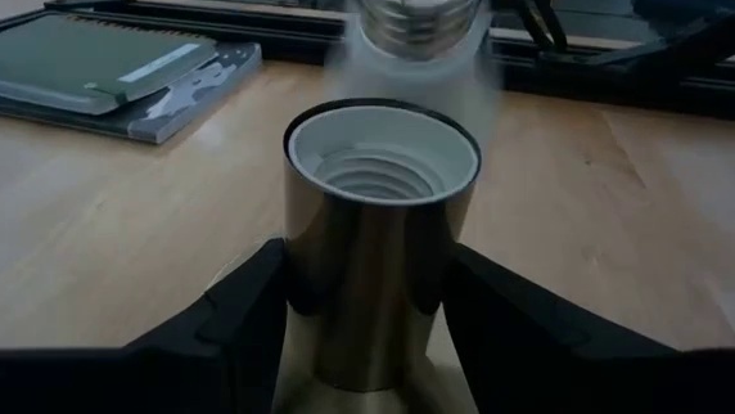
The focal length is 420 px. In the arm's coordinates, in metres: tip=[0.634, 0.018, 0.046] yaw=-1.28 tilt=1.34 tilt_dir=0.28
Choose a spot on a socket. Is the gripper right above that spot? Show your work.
Socket: pixel (382, 233)
Going straight down, the gripper lands at: (364, 262)
Error right in the picture ≈ -0.001 m
Error up in the picture ≈ -0.021 m (measured parallel to the ground, though from here the point appears above the landing spot)
Picture right, in the arm's axes = (cos(yaw), sin(yaw)) = (cos(-1.28), sin(-1.28)) = (0.287, -0.958)
Picture up, in the arm's axes = (-sin(yaw), cos(yaw)) = (0.958, 0.287)
Move = error right * picture right + error up * picture up = -0.001 * (0.287, -0.958) + (-0.021) * (0.958, 0.287) = (-0.020, -0.005) m
Target = tip + move = (0.634, 0.018) + (-0.020, -0.005) = (0.614, 0.013) m
Length of the move = sqrt((-0.020)^2 + (-0.005)^2) = 0.021 m
Lined up (within 0.02 m)? 0.021 >= 0.02, so no
